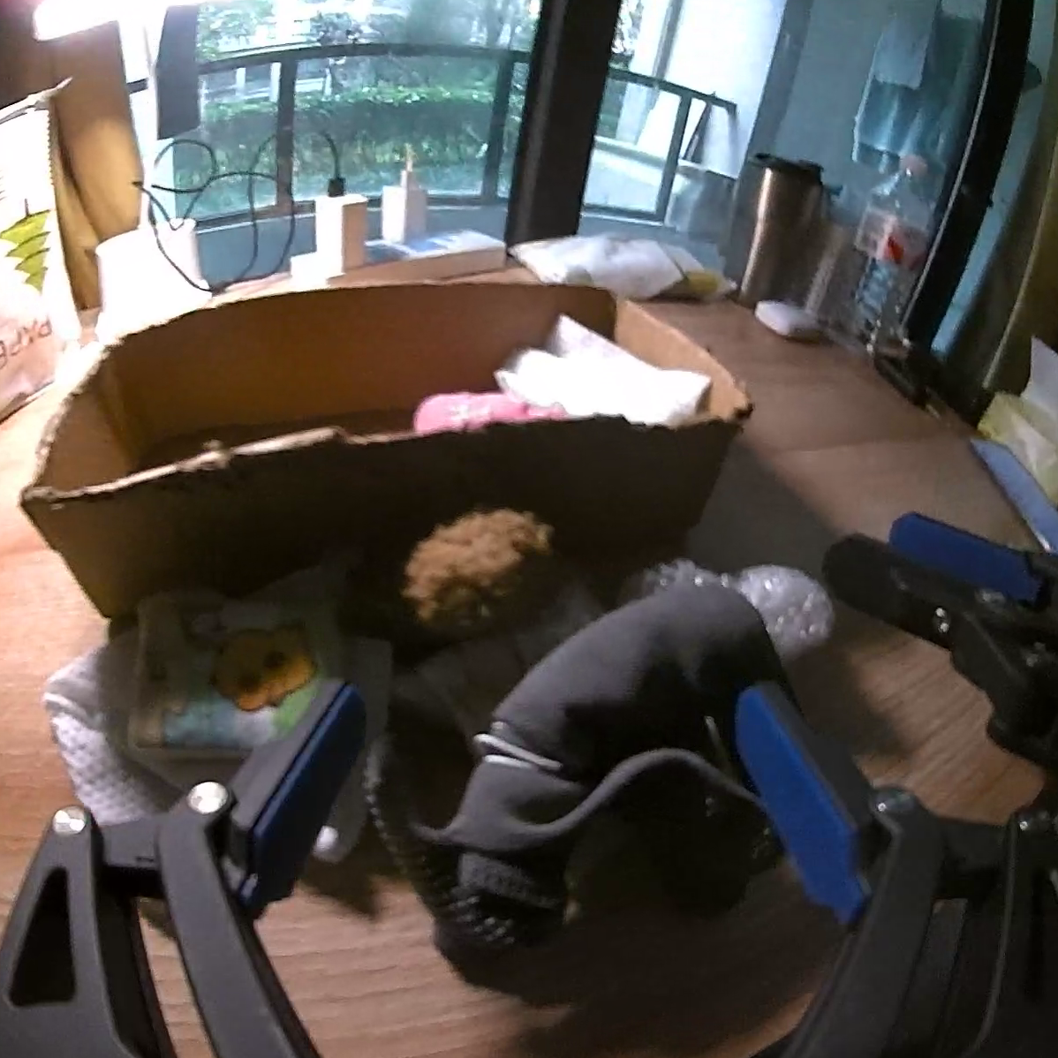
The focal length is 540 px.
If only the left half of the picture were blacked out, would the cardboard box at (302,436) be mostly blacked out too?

yes

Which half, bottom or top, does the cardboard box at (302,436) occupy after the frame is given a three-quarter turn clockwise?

bottom

